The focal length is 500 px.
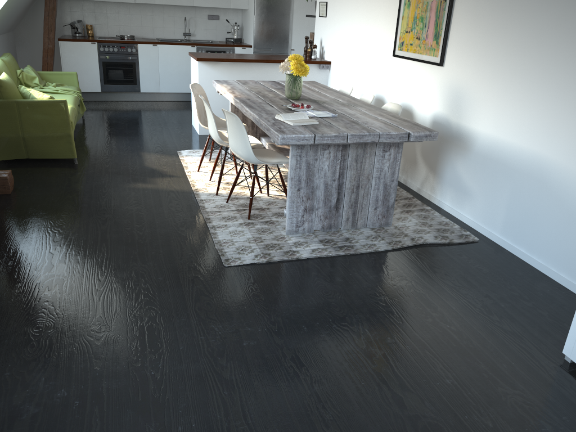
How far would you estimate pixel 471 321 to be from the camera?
8.76ft

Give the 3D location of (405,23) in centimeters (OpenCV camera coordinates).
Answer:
(107, -176, 456)

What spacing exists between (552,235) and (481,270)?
49cm

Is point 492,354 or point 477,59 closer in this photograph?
point 492,354

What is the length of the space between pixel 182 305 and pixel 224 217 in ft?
3.95

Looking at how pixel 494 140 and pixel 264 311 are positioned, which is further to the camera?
pixel 494 140

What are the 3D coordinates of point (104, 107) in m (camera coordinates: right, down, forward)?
(-2.71, -1.60, 7.39)

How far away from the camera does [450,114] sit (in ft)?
13.3

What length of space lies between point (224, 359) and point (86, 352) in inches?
24.6

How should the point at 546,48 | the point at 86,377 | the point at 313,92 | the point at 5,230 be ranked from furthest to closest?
1. the point at 313,92
2. the point at 5,230
3. the point at 546,48
4. the point at 86,377

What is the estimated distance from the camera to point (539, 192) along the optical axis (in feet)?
10.6

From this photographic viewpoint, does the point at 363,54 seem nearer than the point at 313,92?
No

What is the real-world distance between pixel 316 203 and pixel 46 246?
71.2 inches

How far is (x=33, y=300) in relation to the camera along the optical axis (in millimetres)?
2632

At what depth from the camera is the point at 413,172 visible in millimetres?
4648

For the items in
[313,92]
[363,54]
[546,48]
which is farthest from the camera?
[363,54]

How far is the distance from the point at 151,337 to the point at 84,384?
0.39 meters

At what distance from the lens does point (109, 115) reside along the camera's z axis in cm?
690

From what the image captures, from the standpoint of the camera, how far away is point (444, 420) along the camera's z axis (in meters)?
2.00

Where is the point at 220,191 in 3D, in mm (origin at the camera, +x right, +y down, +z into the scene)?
(-580, -211, 4304)

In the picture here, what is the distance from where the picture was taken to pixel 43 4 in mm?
7709

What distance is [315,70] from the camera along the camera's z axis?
629cm

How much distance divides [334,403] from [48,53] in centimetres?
730
